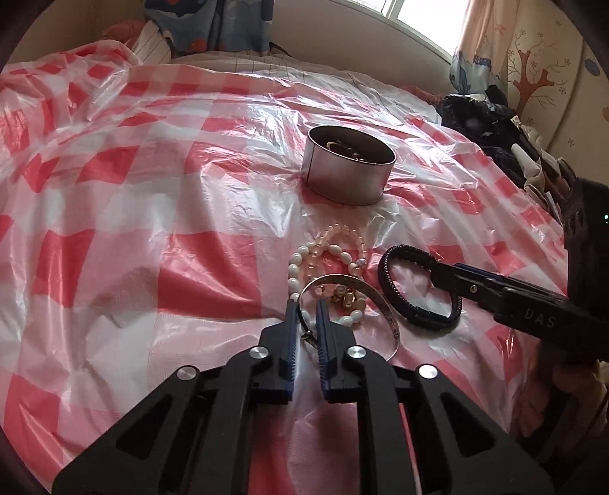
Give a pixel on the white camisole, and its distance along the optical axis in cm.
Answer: Can't see any white camisole
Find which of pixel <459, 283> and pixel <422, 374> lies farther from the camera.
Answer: pixel <459, 283>
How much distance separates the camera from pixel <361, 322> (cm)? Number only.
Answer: 13.9
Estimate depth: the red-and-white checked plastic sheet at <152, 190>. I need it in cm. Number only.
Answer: 14.4
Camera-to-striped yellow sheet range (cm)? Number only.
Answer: Not found
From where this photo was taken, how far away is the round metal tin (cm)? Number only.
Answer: 21.0
